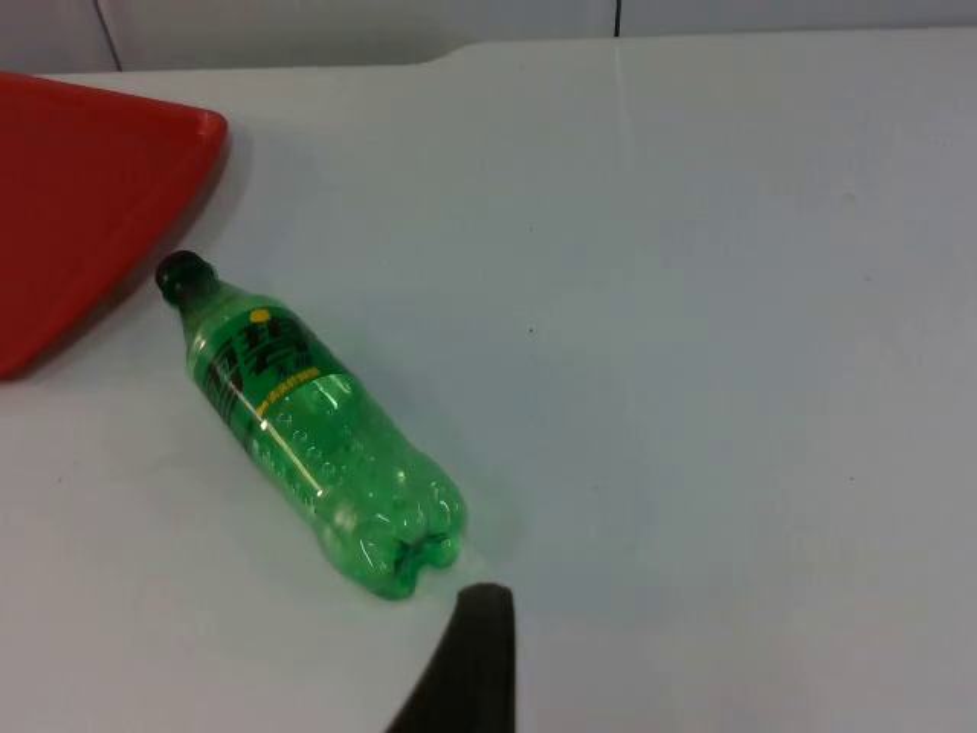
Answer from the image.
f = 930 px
Operator: After a horizontal flip of the image, would the black cap @ (180, 268) sit on the right side of the bottle @ (385, 512)?
Robot: Yes.
Operator: Would pushing the black cap @ (180, 268) toward the bottle @ (385, 512) send it rightward in this image?
Robot: Yes.
Operator: Treating the image as a 2D array with row 0 at the bottom, is the black cap @ (180, 268) in a lower-numbered row than the bottle @ (385, 512)?
Robot: No.
Operator: Moving the red tray @ (99, 167) away from the photo's centre by pulling: which side is the puller on, left or right?
Robot: Left.
